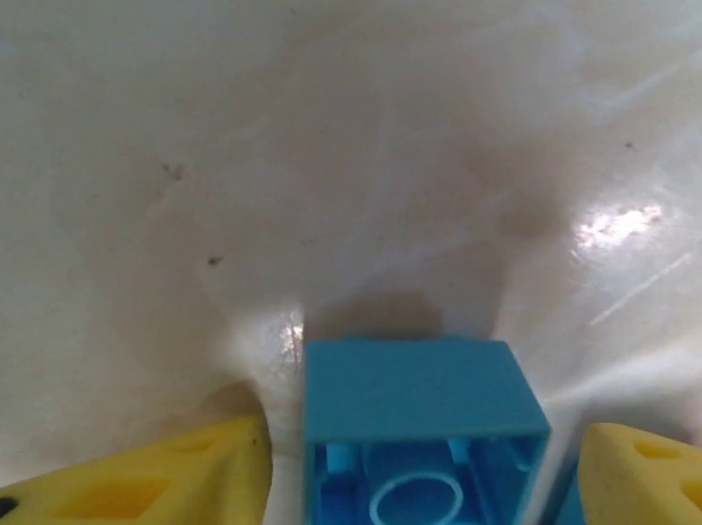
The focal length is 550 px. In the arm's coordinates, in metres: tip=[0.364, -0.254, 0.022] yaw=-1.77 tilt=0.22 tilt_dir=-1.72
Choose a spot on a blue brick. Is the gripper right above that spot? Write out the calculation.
Blue brick: at (411, 389)
Going straight down, the gripper lands at: (427, 447)
Offset right in the picture ≈ -0.004 m
Offset up in the picture ≈ 0.022 m
Picture right, in the arm's axes = (cos(yaw), sin(yaw)) = (cos(-1.77), sin(-1.77)) = (-0.198, -0.980)
Picture up, in the arm's axes = (-sin(yaw), cos(yaw)) = (0.980, -0.198)
Move = offset right × picture right + offset up × picture up = -0.004 × (-0.198, -0.980) + 0.022 × (0.980, -0.198) = (0.022, 0.000) m
Goal = tip + move = (0.364, -0.254) + (0.022, 0.000) = (0.386, -0.254) m
Distance to move = √(0.022² + 0.000²) = 0.022 m
Lined up (within 0.02 m)? 0.022 ≥ 0.02, so no
